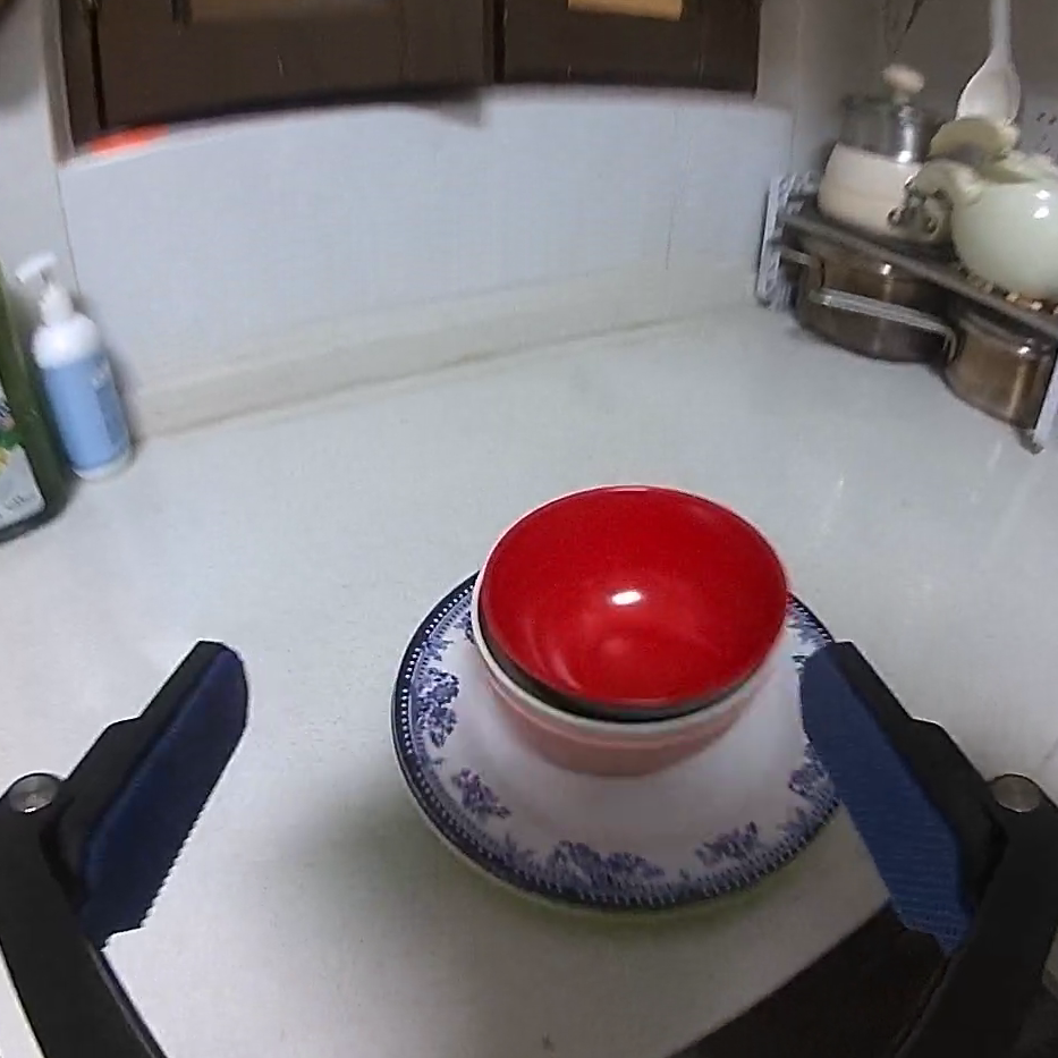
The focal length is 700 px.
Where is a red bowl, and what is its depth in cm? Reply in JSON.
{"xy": [648, 600], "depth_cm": 30.0}
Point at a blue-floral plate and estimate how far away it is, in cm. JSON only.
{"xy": [699, 830], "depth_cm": 23.2}
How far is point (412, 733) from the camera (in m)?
0.27
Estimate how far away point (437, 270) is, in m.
0.58
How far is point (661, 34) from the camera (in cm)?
62.6
